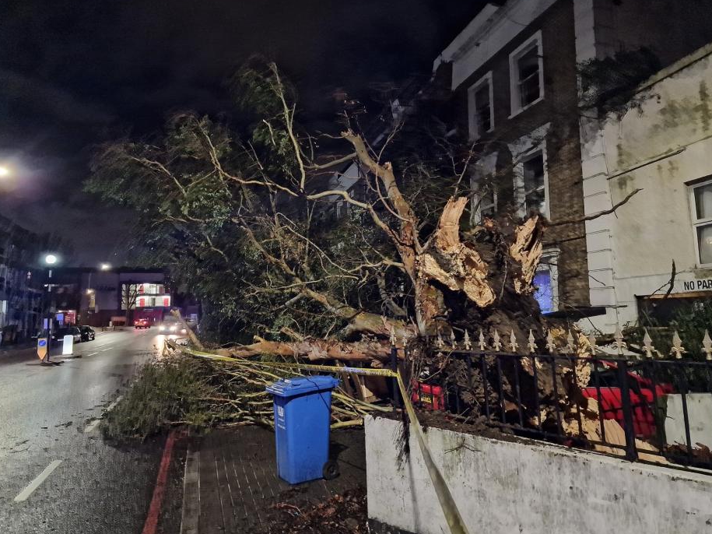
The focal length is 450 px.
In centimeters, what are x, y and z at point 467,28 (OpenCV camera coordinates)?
(317, -679, 1288)

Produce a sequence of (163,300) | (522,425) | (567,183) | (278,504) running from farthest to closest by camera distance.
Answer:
(163,300) → (567,183) → (278,504) → (522,425)

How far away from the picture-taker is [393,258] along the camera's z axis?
866cm

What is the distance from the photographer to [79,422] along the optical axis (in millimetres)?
8801

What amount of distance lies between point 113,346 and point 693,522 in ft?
104

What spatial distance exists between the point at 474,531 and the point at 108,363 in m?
19.4

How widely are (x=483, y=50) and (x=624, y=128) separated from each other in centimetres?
546

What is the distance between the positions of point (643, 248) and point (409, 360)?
587 cm

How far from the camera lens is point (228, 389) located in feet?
25.6

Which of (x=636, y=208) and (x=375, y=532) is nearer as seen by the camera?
(x=375, y=532)

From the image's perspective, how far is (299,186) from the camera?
350 inches

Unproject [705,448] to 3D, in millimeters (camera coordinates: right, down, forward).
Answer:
(2899, 1508, 3734)

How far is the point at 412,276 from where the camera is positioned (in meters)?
5.92

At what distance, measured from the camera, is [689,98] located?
24.3 feet

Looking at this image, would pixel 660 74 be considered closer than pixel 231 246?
Yes

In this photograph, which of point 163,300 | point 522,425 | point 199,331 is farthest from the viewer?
point 163,300

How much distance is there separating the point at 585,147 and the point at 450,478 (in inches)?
311

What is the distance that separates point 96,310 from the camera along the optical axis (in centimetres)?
6837

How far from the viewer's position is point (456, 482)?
3625 mm

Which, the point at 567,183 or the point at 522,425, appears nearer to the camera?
the point at 522,425

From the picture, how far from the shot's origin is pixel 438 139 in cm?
1220

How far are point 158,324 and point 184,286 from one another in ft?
198

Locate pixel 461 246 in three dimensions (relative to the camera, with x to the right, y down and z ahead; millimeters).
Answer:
(1135, -223, 4875)
